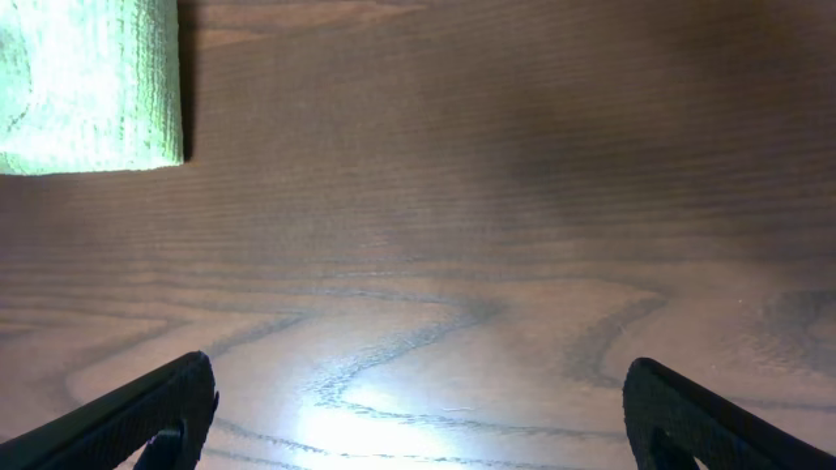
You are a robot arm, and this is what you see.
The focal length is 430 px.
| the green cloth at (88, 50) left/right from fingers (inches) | left by 7.6 |
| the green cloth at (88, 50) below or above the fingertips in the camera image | above |
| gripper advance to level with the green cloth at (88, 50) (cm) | 19.7 |
